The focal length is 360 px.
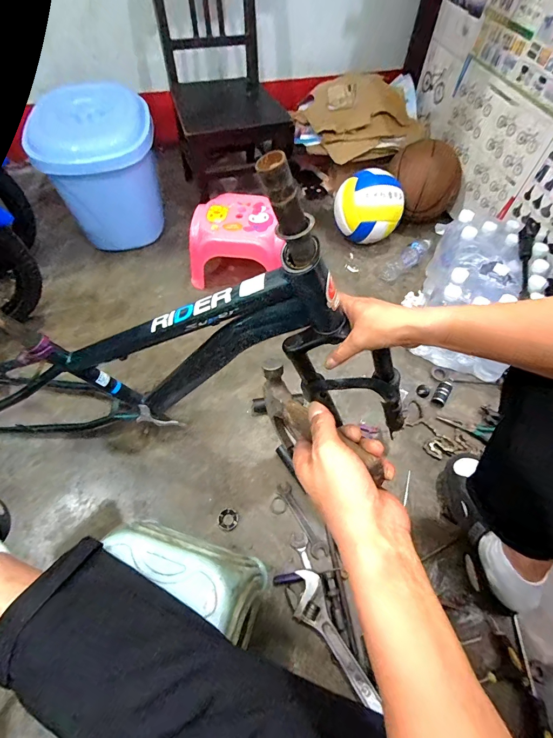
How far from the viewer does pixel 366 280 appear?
108.2 cm

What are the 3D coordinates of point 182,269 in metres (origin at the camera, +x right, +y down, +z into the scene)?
(-0.288, -0.302, 1.088)

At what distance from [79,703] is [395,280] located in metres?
1.098

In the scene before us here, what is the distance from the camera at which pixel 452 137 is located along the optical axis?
1134 mm

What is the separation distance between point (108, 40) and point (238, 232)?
0.828m

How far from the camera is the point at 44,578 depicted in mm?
443

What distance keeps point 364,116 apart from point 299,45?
472 mm

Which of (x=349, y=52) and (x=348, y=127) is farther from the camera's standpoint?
(x=349, y=52)

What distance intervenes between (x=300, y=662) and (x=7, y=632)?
45.2 centimetres

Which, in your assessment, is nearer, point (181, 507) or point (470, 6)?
point (181, 507)

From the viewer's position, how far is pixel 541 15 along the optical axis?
0.793 meters

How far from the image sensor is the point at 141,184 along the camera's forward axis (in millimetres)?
1028

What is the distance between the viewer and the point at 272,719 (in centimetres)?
33.6

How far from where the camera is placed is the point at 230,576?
0.497 metres

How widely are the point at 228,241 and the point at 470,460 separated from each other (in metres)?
0.751

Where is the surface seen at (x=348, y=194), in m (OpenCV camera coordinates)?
(0.204, -0.497, 1.015)

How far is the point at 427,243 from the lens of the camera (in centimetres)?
110.2

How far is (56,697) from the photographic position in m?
0.366

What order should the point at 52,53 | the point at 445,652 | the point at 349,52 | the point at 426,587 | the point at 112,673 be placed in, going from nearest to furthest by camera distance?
the point at 445,652 → the point at 426,587 → the point at 112,673 → the point at 52,53 → the point at 349,52

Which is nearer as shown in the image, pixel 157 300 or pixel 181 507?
pixel 181 507

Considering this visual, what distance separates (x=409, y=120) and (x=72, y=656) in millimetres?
1557

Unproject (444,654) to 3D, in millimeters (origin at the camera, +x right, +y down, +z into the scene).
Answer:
(108, 183, 228)

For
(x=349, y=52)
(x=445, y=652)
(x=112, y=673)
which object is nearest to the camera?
(x=445, y=652)
